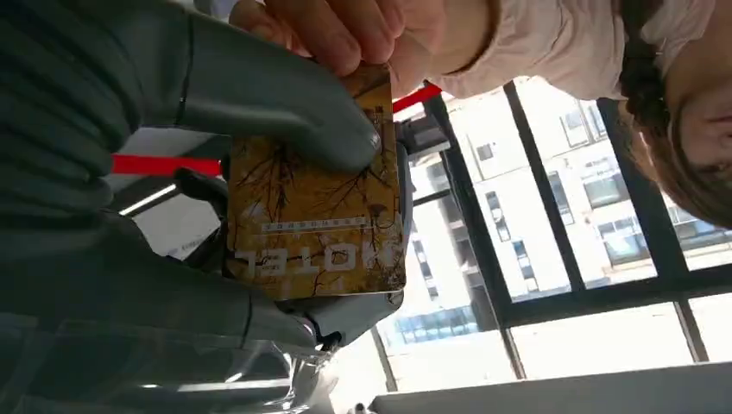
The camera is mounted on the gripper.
| depth at the spot at (671, 326) | 2.77m |
| line length the spot at (640, 222) to the spot at (603, 222) | 0.24m |
| spatial distance the spot at (589, 189) to the spot at (484, 151) | 0.88m |
| line length the spot at (475, 268) to the spot at (671, 326) | 1.48m |
| the spot at (475, 268) z-depth | 3.39m |
